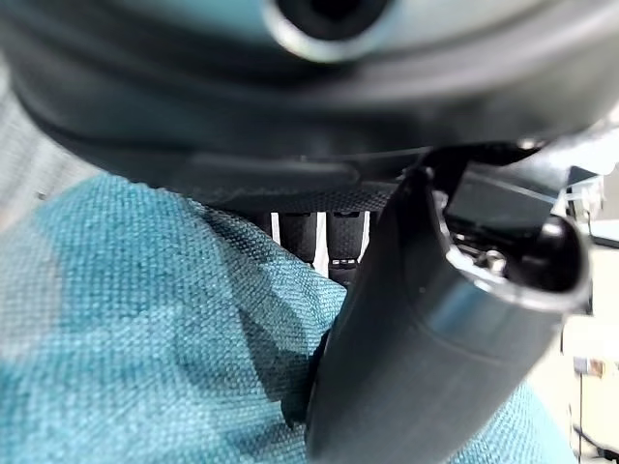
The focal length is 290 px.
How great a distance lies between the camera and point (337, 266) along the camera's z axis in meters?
0.140

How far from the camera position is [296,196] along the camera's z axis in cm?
7.4

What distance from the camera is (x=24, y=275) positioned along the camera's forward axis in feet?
0.237

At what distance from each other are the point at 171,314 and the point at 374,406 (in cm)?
5.2

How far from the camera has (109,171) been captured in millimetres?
62

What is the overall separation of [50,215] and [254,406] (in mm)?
81

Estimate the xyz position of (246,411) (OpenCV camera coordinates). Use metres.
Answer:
(-0.020, 0.044, 0.077)

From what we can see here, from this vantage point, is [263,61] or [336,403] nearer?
[263,61]

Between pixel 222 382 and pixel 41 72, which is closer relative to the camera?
pixel 41 72

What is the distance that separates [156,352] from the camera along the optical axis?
2.67 inches

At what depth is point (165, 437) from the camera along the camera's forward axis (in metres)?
0.066

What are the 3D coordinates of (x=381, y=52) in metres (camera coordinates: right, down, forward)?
(0.009, -0.028, 0.044)

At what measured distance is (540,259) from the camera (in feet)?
0.184

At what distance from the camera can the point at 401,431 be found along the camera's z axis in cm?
6.6

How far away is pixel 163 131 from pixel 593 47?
0.068 meters

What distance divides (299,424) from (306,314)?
0.101 ft

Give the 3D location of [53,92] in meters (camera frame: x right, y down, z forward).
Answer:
(-0.047, -0.027, 0.051)

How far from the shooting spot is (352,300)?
0.068 meters

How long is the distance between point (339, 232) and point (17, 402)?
0.103 m

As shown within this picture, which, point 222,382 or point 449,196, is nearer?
point 449,196

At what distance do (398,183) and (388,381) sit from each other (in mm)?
42
